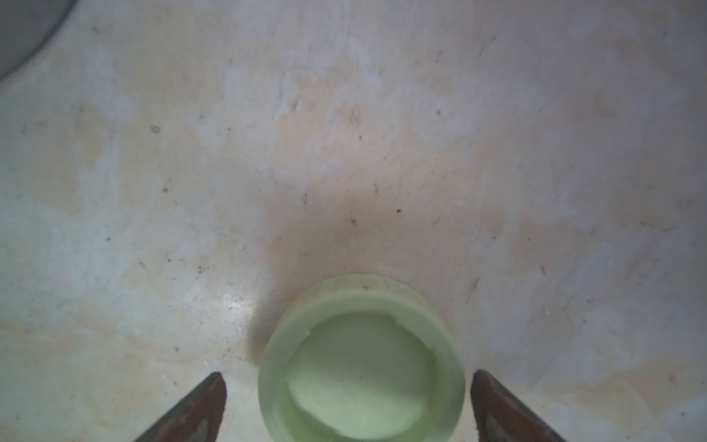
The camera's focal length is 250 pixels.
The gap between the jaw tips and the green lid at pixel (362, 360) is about 0.8 cm.
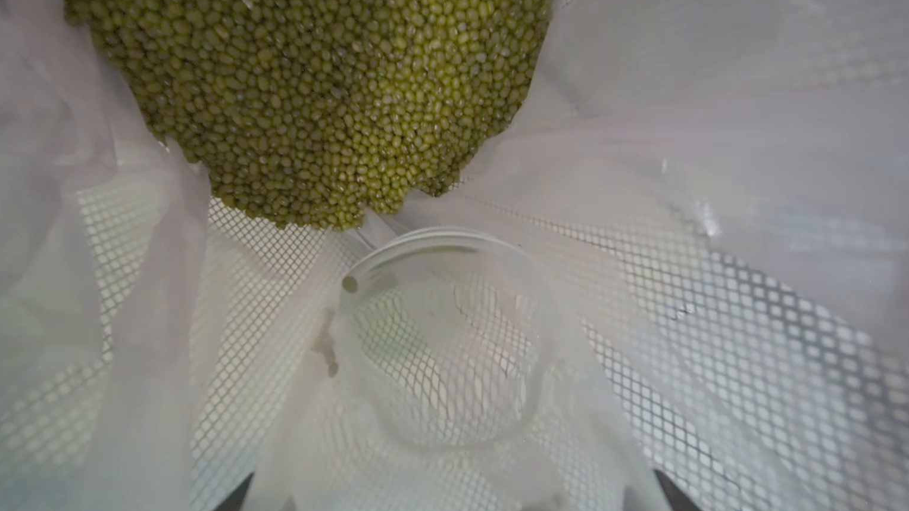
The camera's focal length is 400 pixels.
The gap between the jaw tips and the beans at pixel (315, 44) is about 15.9 cm.
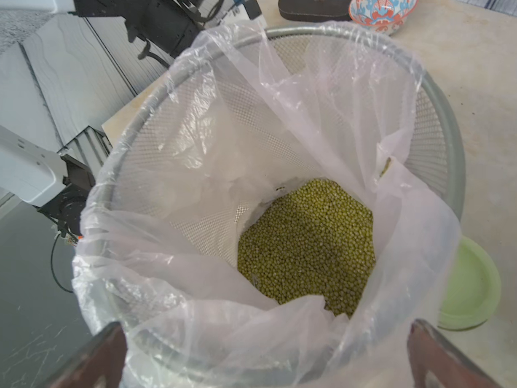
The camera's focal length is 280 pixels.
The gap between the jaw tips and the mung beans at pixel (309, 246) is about 27.6 cm.
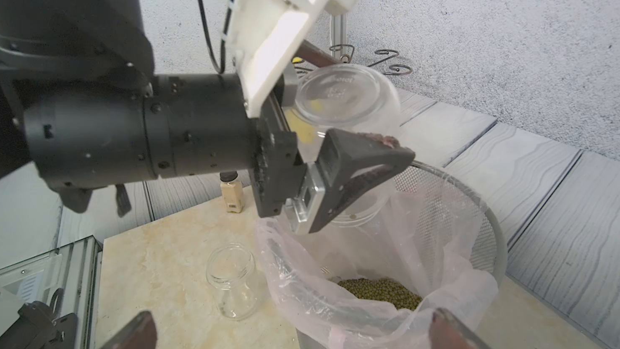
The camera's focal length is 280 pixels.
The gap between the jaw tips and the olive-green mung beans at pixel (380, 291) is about 40.2 cm.
